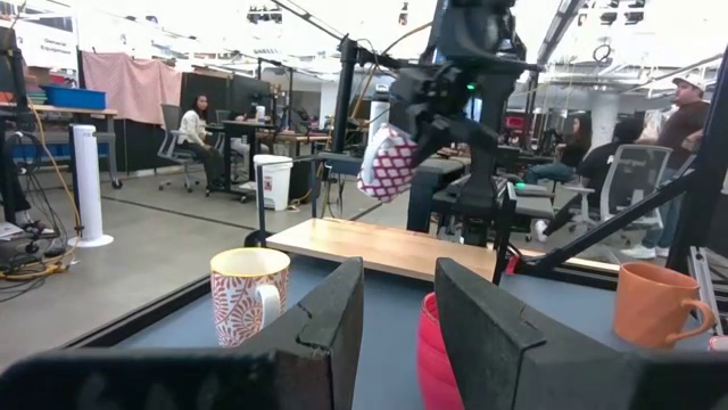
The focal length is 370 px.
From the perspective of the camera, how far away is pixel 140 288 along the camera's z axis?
2325 millimetres

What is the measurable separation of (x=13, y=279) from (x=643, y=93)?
5703 millimetres

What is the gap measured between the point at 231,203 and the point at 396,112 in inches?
172.14

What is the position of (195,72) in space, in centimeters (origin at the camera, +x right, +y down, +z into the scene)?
(-201.9, -159.7, 428.8)

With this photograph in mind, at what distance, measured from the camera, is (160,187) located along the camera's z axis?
197.38 inches

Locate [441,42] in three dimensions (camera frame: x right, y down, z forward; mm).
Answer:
(89, -198, 438)

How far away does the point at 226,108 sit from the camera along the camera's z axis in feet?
14.644

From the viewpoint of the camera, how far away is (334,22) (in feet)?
16.190

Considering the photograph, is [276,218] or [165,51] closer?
[276,218]

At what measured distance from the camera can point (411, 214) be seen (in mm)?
1253

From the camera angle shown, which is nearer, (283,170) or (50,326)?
(50,326)

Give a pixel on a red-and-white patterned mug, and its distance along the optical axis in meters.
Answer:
[389,163], 0.529 meters

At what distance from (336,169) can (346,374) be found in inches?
46.44

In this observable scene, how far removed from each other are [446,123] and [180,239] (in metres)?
3.245

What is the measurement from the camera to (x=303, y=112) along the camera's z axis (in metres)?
4.916

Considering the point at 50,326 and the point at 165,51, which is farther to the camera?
the point at 165,51

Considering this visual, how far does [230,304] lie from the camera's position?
1.207 ft

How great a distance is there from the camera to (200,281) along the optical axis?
0.551m
